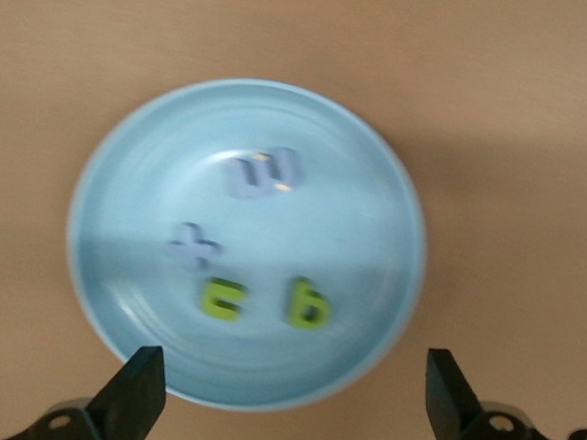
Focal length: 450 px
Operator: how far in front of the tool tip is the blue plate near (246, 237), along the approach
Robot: 4.5 inches
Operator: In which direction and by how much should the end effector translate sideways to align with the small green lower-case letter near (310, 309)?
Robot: 0.1 inches to the right
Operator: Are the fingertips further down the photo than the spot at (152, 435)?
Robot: no
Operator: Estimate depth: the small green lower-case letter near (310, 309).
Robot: 11.2 inches
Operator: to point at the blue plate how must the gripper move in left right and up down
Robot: 1.5 inches to the left, 1.3 inches up
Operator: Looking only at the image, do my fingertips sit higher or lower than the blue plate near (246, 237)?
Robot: lower
